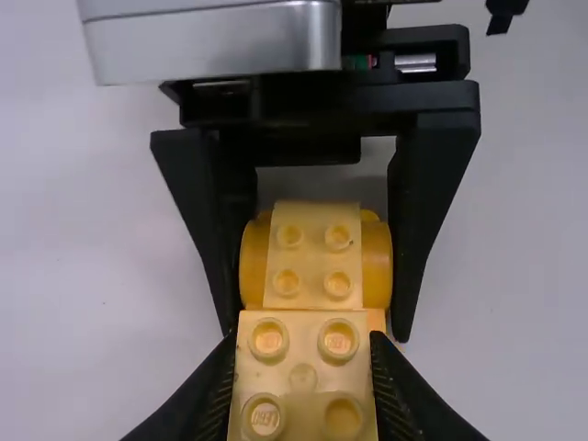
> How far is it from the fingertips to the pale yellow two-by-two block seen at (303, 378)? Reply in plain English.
Distance from the fingertips to the pale yellow two-by-two block seen at (303, 378): 13 mm.
